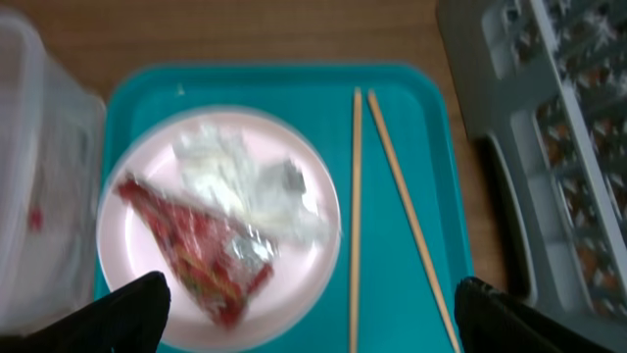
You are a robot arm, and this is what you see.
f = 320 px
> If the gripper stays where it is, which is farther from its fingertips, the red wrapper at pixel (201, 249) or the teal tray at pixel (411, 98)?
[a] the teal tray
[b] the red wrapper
[a] the teal tray
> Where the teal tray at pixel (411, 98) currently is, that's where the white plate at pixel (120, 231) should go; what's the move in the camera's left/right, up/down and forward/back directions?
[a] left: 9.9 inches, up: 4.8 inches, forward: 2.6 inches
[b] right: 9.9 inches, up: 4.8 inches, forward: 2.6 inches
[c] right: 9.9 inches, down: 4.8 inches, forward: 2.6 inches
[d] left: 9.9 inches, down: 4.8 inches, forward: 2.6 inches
[b] right: 9.9 inches, up: 4.8 inches, forward: 2.6 inches
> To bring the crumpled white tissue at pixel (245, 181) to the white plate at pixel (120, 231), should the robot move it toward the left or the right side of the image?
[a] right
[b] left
[b] left
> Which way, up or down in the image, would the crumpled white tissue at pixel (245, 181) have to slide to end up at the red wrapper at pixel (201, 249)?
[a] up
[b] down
[b] down
